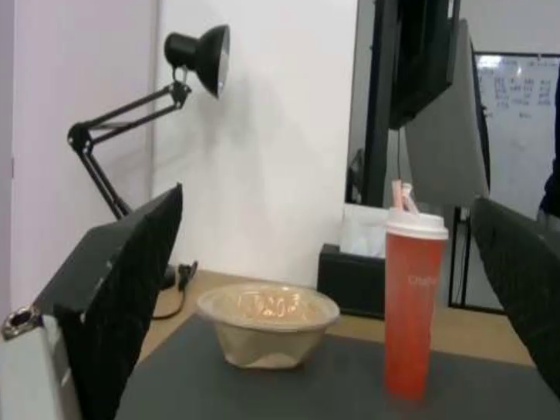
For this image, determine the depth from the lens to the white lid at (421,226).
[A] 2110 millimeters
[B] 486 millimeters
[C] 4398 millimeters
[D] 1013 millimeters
[B] 486 millimeters
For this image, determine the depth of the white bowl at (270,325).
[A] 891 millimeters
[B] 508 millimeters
[B] 508 millimeters
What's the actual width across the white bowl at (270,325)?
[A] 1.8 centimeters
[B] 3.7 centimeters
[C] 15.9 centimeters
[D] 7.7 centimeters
[C] 15.9 centimeters
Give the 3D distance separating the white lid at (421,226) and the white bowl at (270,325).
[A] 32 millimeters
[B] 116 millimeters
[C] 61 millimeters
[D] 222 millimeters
[D] 222 millimeters
